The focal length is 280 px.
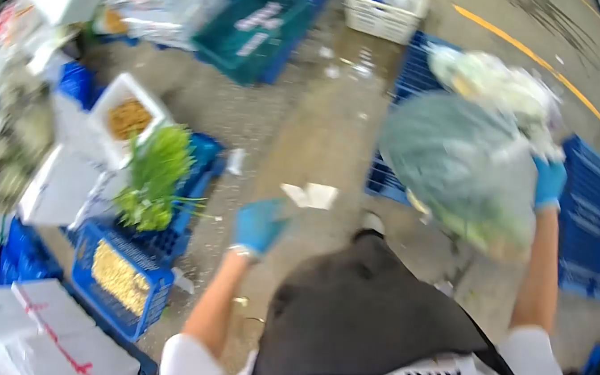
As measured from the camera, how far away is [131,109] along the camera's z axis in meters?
1.296

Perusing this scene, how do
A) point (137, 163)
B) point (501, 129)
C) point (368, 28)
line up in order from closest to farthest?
1. point (501, 129)
2. point (137, 163)
3. point (368, 28)

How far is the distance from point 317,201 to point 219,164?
0.587 metres

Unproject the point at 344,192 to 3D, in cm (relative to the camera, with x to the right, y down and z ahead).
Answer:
(24.7, 2.6, 152.9)

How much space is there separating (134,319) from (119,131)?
45.20 inches

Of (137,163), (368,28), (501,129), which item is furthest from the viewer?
(368,28)

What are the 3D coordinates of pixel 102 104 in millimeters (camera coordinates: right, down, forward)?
(-1154, -492, 1244)

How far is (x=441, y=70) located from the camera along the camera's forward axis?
1254 mm

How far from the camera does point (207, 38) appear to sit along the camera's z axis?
140.2 cm

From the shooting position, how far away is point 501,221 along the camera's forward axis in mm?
538

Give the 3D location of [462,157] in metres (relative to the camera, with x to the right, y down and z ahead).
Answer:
(0.355, -0.068, 0.523)

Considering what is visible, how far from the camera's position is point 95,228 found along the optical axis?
1.188m

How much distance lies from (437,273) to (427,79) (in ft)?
3.680

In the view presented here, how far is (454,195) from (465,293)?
106.6 cm

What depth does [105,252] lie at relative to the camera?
1.275m

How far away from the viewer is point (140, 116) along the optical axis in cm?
134.2

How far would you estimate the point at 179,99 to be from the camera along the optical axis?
66.11 inches

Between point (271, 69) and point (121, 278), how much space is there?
1505mm

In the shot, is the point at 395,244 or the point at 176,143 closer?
the point at 176,143

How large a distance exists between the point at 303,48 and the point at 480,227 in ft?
4.795

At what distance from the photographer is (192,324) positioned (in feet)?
1.266

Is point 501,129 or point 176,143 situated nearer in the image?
point 501,129

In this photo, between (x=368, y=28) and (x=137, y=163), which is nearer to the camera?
(x=137, y=163)
